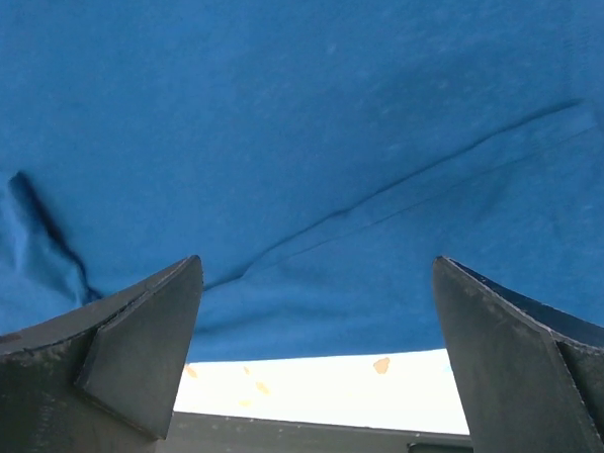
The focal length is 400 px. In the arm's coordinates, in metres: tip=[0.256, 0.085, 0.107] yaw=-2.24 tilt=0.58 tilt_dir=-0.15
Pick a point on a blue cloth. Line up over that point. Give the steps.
Blue cloth: at (182, 111)
Spot straight below the gripper: (367, 190)
Offset right in the image ≈ -0.119 m
Offset up in the image ≈ 0.041 m
Image right, in the arm's axes = (cos(yaw), sin(yaw)) = (cos(-2.24), sin(-2.24)) = (-0.620, -0.784)
Image up, in the arm's axes = (-sin(yaw), cos(yaw)) = (0.784, -0.620)
Move = offset right × image right + offset up × image up = -0.119 × (-0.620, -0.784) + 0.041 × (0.784, -0.620) = (0.106, 0.068) m
New position = tip + move = (0.256, 0.085) + (0.106, 0.068) = (0.362, 0.153) m
Length of the move = √(0.106² + 0.068²) = 0.126 m
Lined up before moving (within 0.02 m)? 0.126 ≥ 0.02, so no
